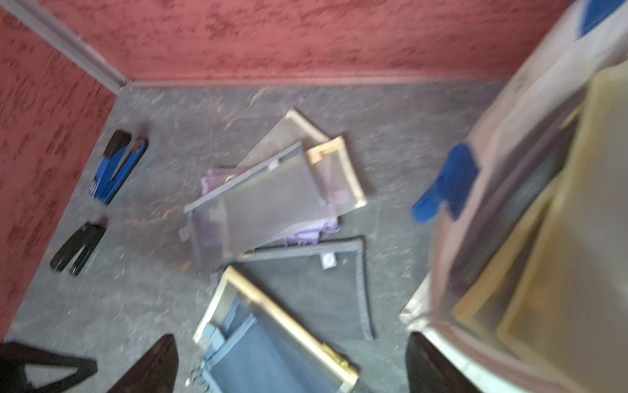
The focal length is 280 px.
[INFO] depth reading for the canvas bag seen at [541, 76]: 0.202 m
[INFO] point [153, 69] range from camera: 0.658 m
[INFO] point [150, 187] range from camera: 0.552 m
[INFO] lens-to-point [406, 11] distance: 0.387 m
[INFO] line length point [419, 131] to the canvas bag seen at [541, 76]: 0.237 m
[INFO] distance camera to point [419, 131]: 0.438 m
